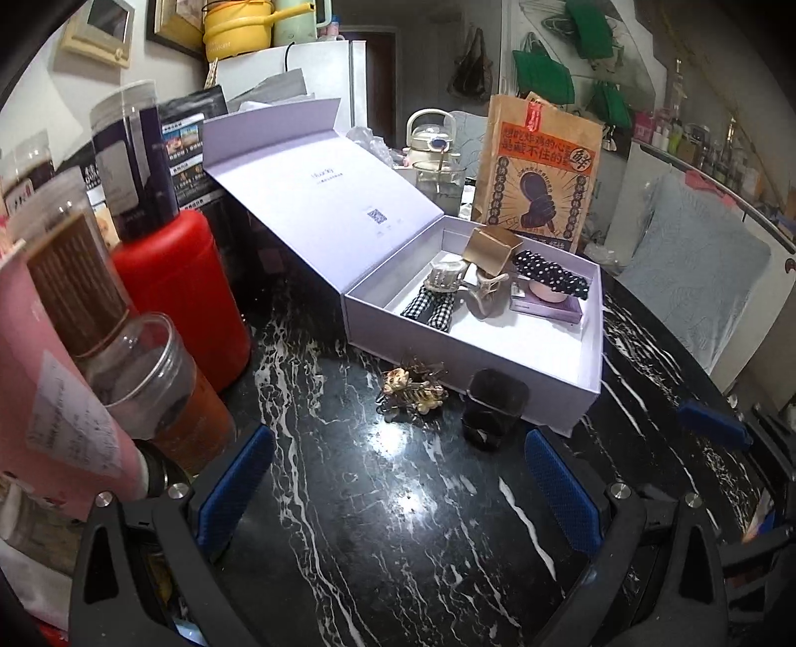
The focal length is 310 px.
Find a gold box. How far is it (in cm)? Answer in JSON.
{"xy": [490, 251], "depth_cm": 29.1}
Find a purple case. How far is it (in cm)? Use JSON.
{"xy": [547, 309], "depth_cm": 31.6}
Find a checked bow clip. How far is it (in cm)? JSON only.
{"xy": [441, 313], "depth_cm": 30.0}
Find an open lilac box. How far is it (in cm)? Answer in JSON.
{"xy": [547, 398], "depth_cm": 20.9}
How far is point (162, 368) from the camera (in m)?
0.137
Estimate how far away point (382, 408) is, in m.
0.247
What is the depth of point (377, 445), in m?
0.222
